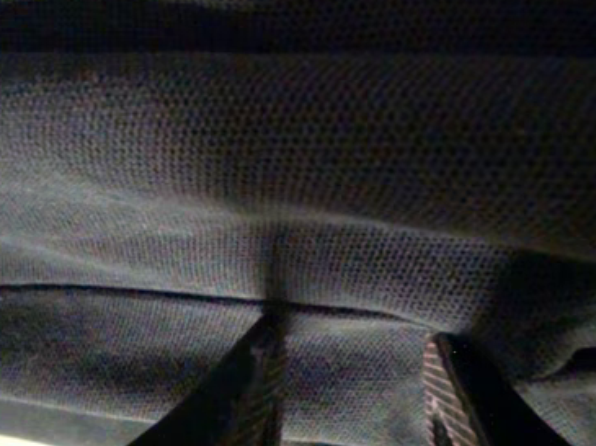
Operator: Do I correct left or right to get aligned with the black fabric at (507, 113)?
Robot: Looks like right.
